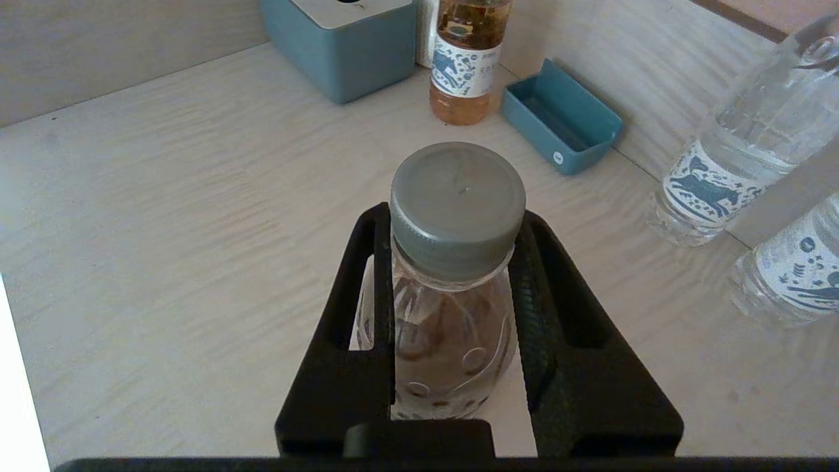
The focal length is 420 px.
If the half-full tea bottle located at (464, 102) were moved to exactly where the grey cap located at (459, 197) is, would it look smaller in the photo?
no
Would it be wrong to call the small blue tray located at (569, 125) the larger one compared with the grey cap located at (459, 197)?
no
